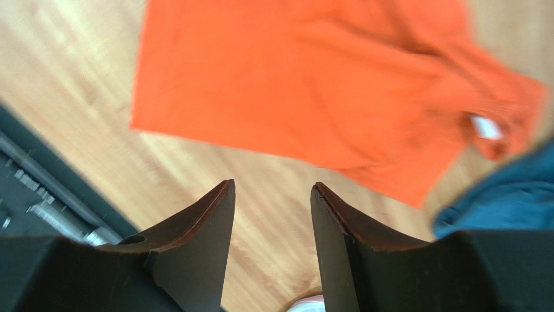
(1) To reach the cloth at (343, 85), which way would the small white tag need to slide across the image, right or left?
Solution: left
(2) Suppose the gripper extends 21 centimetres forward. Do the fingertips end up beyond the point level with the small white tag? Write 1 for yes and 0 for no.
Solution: 1
